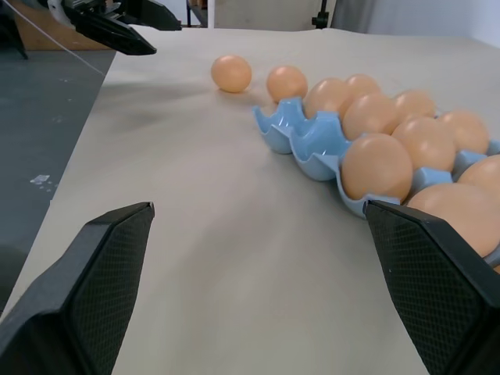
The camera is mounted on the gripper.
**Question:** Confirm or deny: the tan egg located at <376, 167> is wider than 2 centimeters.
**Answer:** yes

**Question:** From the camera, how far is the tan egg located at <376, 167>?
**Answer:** approximately 18.2 centimeters

